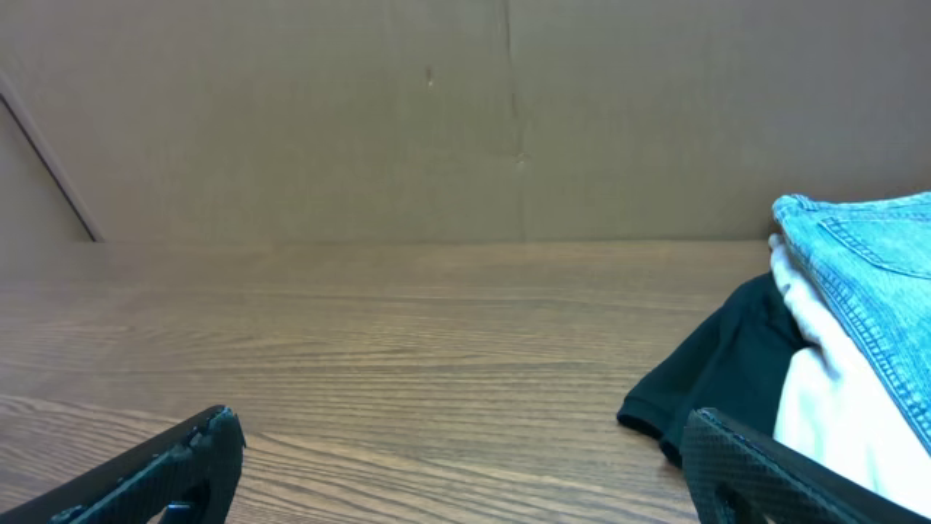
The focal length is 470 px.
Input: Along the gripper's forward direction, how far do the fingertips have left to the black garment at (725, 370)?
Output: Ignoring sideways offset, the black garment is ahead of the fingertips along the gripper's axis by 0.206 m.
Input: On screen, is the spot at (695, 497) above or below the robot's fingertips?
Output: The spot at (695, 497) appears below the robot's fingertips in the camera image.
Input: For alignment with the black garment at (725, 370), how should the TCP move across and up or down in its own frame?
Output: In the gripper's own frame, pointing the fingers straight at the black garment at (725, 370) calls for a shift of 0.190 m to the right and 0.143 m down.
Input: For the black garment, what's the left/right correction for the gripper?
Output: In the left-right direction, the black garment is displaced from the claw by 0.190 m to the right.
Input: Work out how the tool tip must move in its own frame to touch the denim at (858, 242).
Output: The fingertips will meet the denim at (858, 242) after a gripper-frame move of 0.319 m to the right, 0.072 m down and 0.280 m forward.
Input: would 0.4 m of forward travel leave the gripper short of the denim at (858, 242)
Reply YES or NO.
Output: NO.
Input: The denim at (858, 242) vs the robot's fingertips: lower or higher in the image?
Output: In the image, the denim at (858, 242) appears higher than the robot's fingertips.
